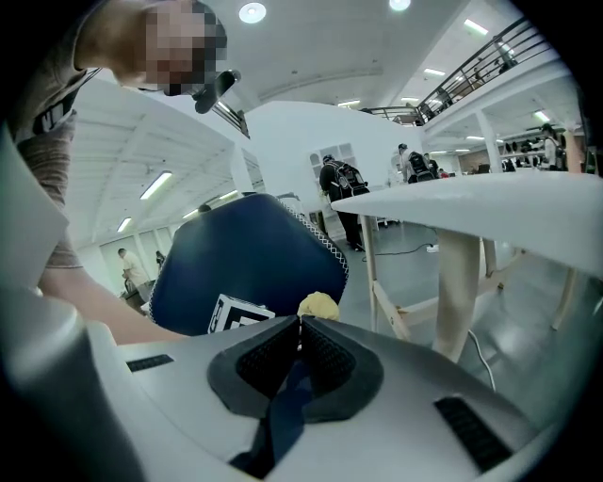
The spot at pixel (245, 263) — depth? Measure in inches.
11
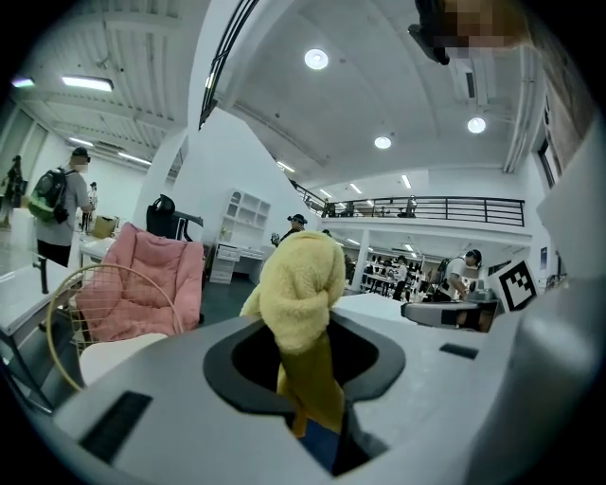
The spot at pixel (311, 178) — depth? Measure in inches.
330
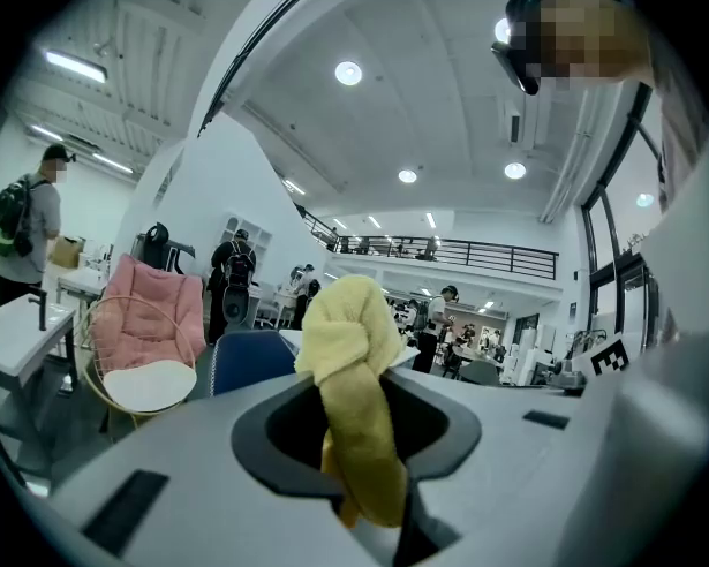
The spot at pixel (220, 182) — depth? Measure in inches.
92
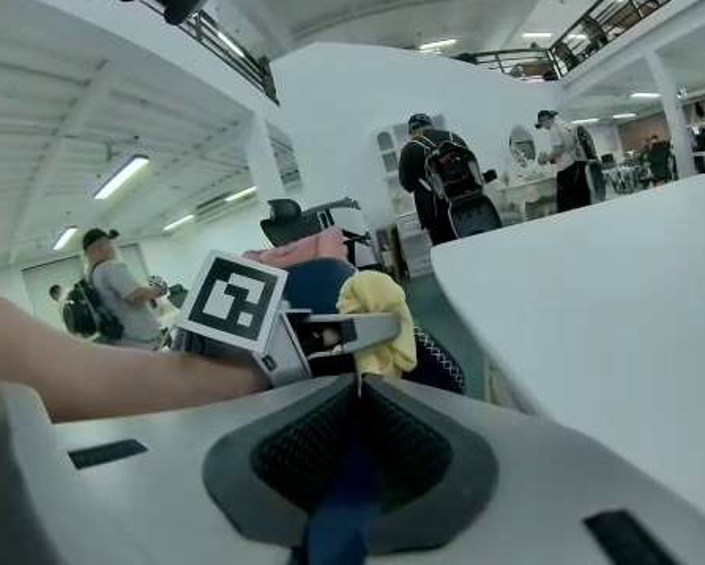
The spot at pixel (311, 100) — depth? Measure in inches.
106
